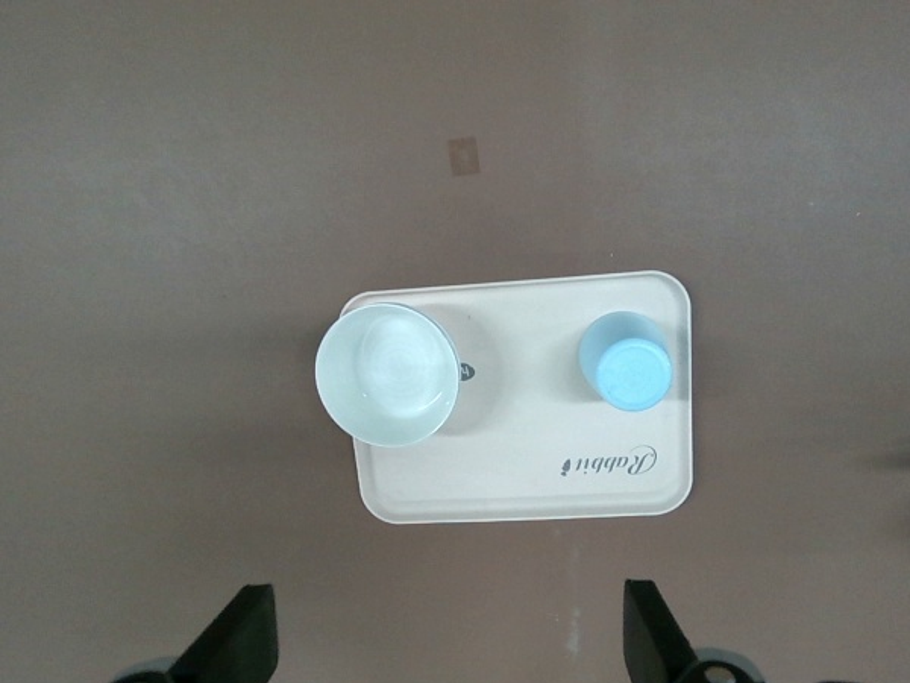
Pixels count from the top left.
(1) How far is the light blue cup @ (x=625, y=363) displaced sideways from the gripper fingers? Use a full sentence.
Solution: In the left-right direction, the light blue cup @ (x=625, y=363) is displaced from the claw by 0.108 meters to the right.
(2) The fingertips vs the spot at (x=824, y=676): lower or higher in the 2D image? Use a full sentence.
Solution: The fingertips are higher in the 2D image.
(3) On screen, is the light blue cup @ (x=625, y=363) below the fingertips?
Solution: No.
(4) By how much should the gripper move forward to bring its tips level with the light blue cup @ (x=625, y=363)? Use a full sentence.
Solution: The approach-axis offset between the TCP and the light blue cup @ (x=625, y=363) is 0.269 meters.
